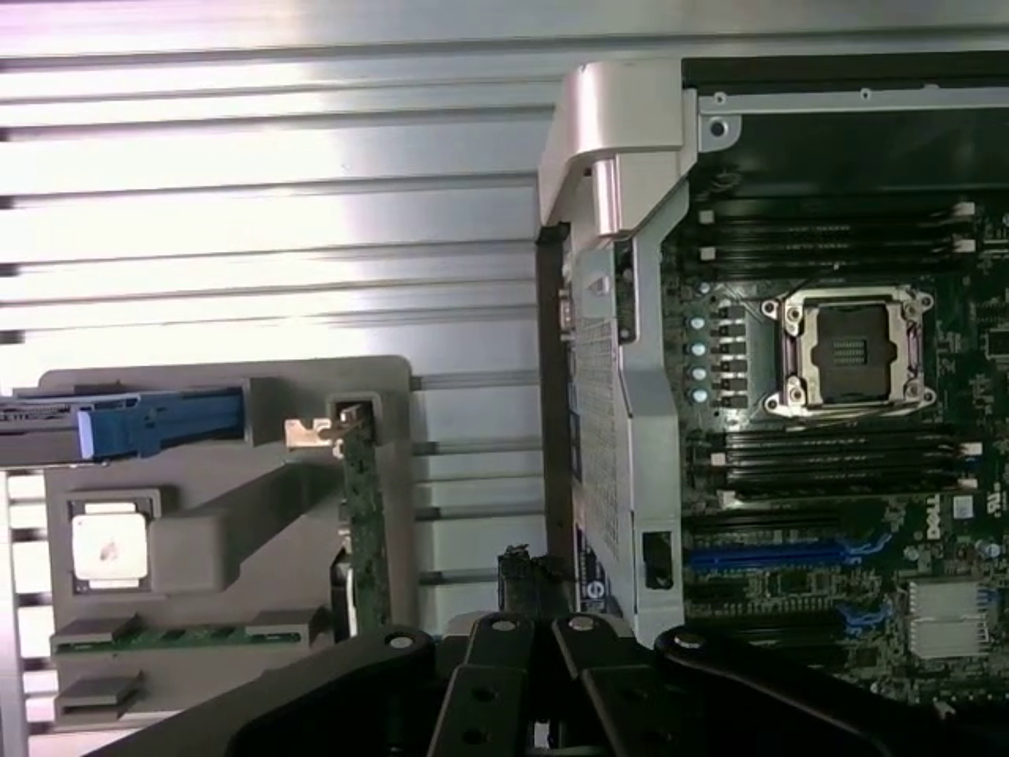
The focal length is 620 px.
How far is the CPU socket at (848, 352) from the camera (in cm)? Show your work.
True size ~ 8.3 cm
Edge pixels: (782, 355), (921, 350)
Size in the image = sqrt((921 - 782)**2 + (355 - 350)**2) = 139 px
Distance = focal length * true size / size in the image = 620 * 8.3 / 139 = 37.0 cm
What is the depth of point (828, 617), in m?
0.364
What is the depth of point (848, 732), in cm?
7.7
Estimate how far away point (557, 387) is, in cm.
35.7
